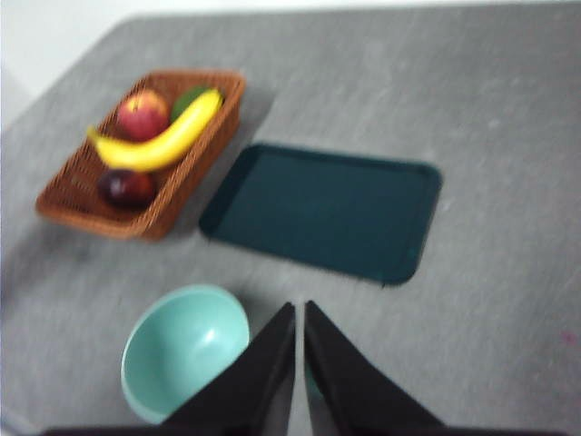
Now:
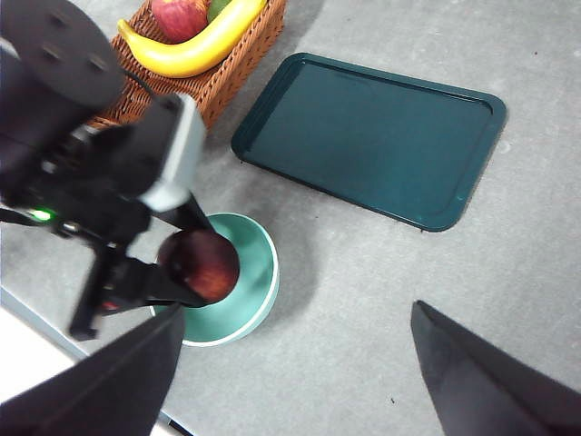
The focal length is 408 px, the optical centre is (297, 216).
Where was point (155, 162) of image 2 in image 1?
moved
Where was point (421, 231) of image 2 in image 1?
[383, 286]
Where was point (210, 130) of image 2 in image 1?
[177, 216]
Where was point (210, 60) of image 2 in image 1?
[172, 156]
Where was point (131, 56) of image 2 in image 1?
[99, 158]
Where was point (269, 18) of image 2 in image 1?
[226, 116]
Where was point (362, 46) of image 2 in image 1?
[311, 133]
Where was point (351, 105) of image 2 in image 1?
[306, 183]
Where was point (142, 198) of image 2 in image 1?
moved
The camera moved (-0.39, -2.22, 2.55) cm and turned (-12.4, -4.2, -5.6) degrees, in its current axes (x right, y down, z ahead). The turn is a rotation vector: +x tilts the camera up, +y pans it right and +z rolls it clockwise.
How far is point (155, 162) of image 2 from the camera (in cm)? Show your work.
Match in image 1: it moved, so can't triangulate
Depth by eye ≈ 22.3 cm
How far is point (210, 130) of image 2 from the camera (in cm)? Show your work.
Match in image 1: (177, 216)
Lens distortion: small
With the camera's turn undone = (177, 216) rotated by (12.4, 4.2, 5.6) degrees = (211, 117)
Disparity in y = 117 - 130 = -13 px
Pixels from centre = 117 - 216 = -99 px
Depth = (focal length × move down - pixels from centre × move ahead) / disparity = (408 × (-2.22) - (-99) × 2.55) / (-13) = (-905.76 - (-252.45)) / (-13) = -653.31 / (-13) = 50.3 cm
